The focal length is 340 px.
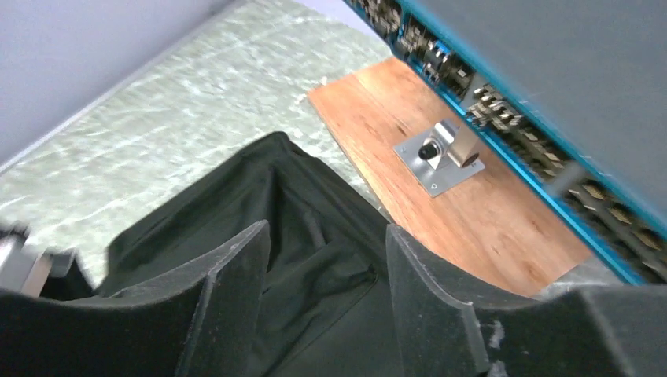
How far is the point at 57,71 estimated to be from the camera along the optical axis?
57.2cm

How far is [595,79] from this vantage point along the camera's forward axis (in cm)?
17.3

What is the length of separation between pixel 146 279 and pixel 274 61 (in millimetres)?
444

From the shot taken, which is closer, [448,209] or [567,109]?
[567,109]

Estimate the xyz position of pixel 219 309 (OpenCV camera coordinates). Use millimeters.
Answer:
(-31, 32, 87)

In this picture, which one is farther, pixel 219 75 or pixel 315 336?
pixel 219 75

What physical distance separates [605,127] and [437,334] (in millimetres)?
148

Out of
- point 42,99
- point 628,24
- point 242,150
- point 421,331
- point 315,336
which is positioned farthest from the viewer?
point 42,99

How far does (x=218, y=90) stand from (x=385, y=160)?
13.00 inches

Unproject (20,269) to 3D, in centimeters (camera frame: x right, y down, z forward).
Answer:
(-15.9, 4.1, 16.8)

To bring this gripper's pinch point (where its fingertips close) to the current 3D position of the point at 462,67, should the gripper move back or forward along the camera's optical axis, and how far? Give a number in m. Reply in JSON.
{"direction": "forward", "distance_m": 0.046}

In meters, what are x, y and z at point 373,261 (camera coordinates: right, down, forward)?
(0.033, 0.073, 0.338)

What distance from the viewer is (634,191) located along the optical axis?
142 mm

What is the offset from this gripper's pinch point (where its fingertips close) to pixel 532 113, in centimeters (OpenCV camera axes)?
(10.0, -5.5, 1.6)

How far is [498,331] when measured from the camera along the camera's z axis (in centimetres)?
4.6

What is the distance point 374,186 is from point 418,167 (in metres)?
0.07

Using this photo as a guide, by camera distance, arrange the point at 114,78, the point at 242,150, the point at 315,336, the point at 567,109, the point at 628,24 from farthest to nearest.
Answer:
the point at 114,78, the point at 242,150, the point at 315,336, the point at 628,24, the point at 567,109

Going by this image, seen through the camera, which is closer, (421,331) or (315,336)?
(421,331)

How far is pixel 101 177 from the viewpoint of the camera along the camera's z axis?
1.720 ft

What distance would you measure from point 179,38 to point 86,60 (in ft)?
0.61

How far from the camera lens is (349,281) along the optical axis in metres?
0.33

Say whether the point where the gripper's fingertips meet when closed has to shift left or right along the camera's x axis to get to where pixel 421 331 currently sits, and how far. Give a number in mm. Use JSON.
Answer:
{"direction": "right", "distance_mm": 26}

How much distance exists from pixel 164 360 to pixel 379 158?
18.43 inches

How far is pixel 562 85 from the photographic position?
0.17 meters

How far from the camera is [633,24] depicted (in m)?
0.19

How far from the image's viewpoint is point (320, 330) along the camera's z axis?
0.33 metres

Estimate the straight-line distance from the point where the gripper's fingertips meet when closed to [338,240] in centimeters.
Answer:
18.8
